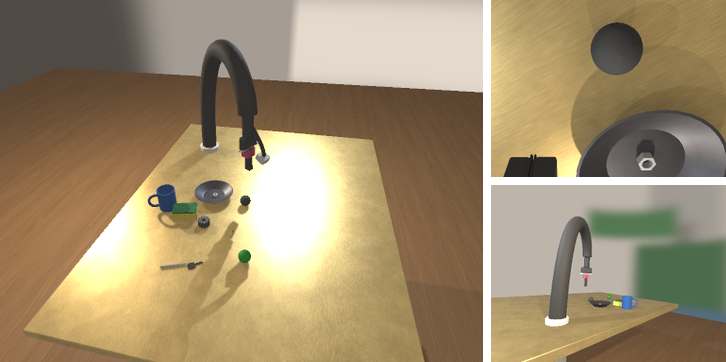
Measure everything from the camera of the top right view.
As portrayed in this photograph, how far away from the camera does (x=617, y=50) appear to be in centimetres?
16.3

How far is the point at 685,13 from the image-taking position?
0.657 ft

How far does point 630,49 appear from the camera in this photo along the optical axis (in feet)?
0.540

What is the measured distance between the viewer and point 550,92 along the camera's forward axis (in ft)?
0.685

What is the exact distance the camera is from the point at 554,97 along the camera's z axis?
0.212 meters

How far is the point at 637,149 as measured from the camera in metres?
0.244

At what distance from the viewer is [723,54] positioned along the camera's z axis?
22.0 cm
